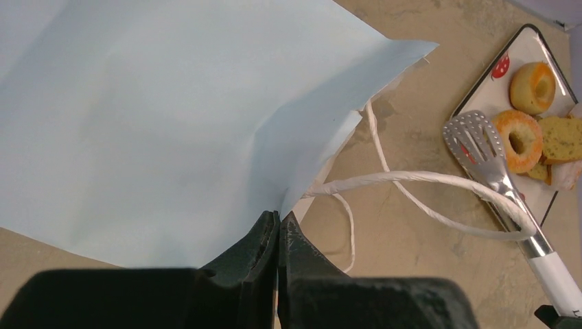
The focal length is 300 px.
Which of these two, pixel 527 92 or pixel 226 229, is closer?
pixel 226 229

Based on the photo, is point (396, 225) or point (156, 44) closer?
point (156, 44)

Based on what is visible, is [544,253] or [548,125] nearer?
[544,253]

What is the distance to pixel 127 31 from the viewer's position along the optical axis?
0.768 feet

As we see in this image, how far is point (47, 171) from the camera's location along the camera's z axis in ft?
0.75

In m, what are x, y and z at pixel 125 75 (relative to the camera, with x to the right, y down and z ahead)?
(-0.136, -0.074, 0.235)

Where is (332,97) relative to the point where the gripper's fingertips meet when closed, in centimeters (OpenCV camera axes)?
(3.2, -7.0, 4.5)

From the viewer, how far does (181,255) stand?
0.815 feet

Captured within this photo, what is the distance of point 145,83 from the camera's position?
0.24 meters

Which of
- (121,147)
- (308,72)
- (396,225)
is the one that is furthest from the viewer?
(396,225)

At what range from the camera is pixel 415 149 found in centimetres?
41.8

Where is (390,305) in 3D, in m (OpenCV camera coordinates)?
(0.010, 0.014, 0.031)

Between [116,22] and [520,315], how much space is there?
67.7 centimetres

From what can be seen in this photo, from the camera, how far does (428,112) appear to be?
1.429 feet

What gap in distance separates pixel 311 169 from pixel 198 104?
0.433 ft

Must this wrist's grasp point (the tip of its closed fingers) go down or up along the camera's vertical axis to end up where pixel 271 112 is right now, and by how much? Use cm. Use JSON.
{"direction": "up", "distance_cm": 6.6}

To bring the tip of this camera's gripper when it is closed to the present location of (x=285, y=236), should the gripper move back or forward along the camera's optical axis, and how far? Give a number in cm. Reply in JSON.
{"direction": "back", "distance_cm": 4.4}

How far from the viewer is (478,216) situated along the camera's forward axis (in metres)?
0.46

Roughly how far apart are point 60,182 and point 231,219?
0.14 meters

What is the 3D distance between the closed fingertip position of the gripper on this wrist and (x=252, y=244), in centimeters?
5.3

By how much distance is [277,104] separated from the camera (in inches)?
8.95

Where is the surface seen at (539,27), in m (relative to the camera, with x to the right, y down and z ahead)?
(0.486, -0.279, 0.583)

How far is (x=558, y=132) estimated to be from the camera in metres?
0.47

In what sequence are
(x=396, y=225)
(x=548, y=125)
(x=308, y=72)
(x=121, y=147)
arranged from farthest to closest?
(x=548, y=125) > (x=396, y=225) > (x=121, y=147) > (x=308, y=72)

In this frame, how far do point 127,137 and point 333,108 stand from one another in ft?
0.56

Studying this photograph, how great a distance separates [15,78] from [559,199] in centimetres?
80.4

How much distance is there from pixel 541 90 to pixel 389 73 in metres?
0.49
